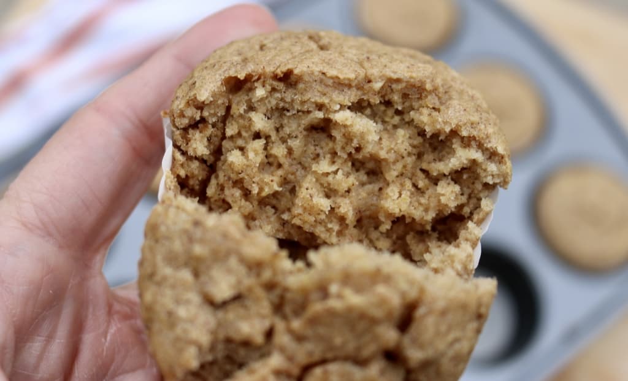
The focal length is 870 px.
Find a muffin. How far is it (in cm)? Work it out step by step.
Pixel: (339, 145)
Edges: (173, 107), (507, 183)
Size in pixels = √((507 - 173)² + (183 - 107)²) = 343 px
True size ≈ 6.8 cm
Depth = focal length × true size / size in pixels = 870 × 6.8 / 343 = 17.2 cm
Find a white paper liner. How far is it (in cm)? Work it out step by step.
Pixel: (169, 162)
Edges: (164, 155), (486, 228)
Size in pixels = √((486 - 164)² + (228 - 155)²) = 330 px
True size ≈ 6.6 cm
Depth = focal length × true size / size in pixels = 870 × 6.6 / 330 = 17.4 cm
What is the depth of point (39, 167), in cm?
19.2
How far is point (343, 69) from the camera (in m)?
0.17
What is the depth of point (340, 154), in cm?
17.2
